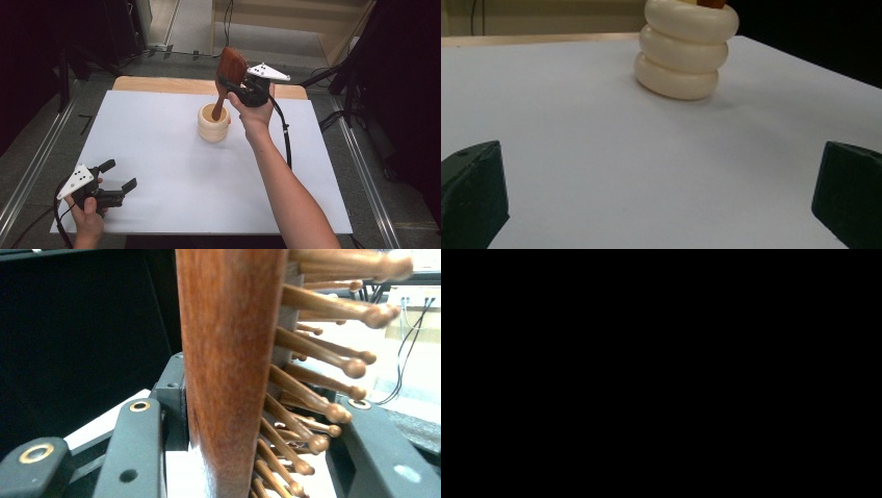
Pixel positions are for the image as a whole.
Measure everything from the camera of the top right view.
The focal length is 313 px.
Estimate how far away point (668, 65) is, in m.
0.335
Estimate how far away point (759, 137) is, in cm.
31.9
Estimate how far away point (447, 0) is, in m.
1.325
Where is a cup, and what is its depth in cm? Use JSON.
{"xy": [685, 45], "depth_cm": 32.2}
